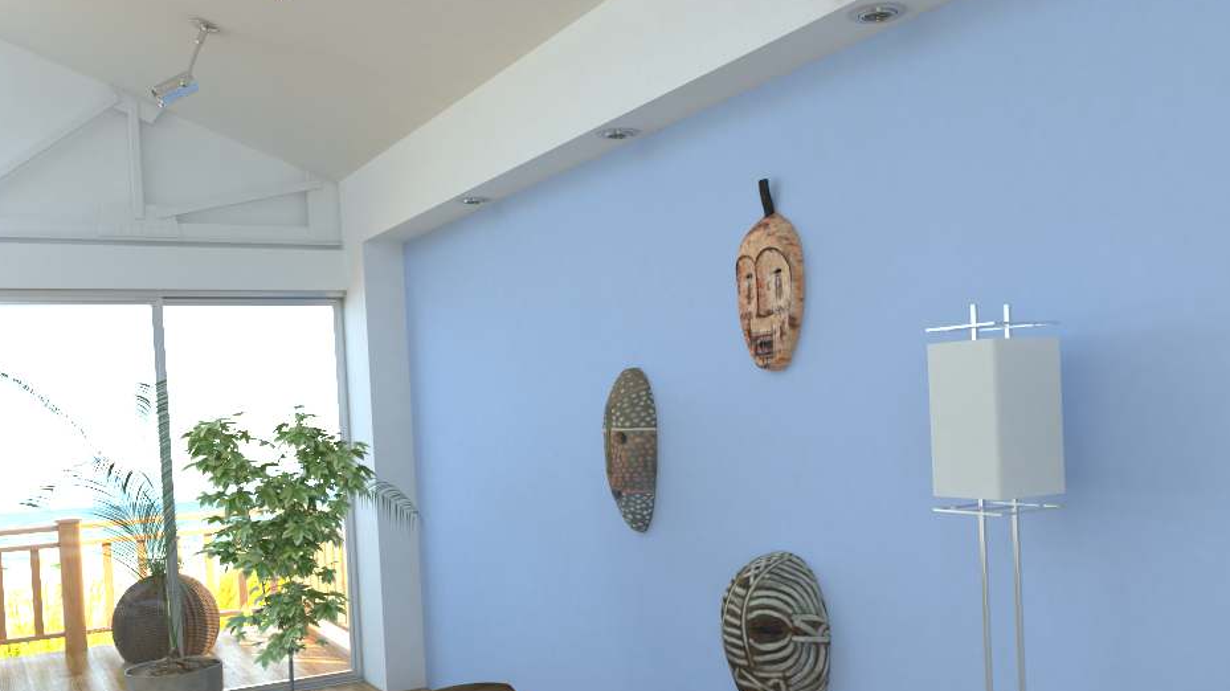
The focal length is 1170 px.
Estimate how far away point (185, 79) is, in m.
4.402
